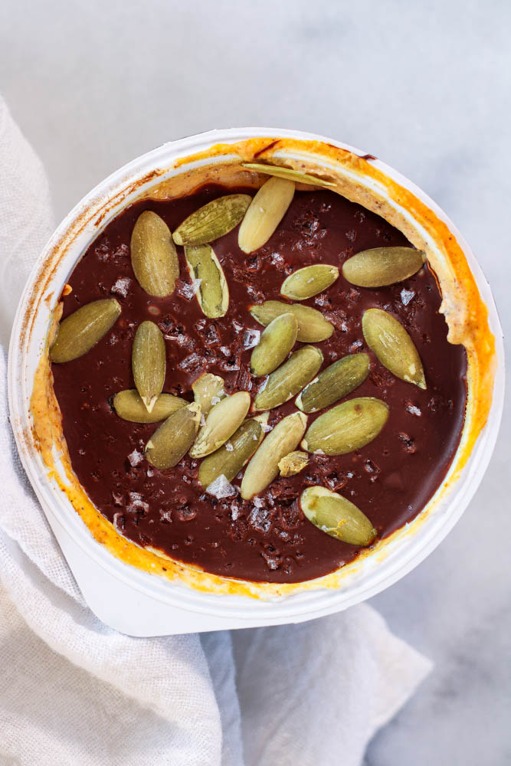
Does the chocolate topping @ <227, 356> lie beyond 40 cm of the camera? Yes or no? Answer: No
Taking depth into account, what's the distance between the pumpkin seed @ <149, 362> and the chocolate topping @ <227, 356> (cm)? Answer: 1.4 cm
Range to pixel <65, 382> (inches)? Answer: 7.1 in
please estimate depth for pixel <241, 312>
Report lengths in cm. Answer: 18.0 cm
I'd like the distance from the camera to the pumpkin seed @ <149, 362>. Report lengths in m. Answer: 0.179 m
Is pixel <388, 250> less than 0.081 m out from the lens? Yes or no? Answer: No
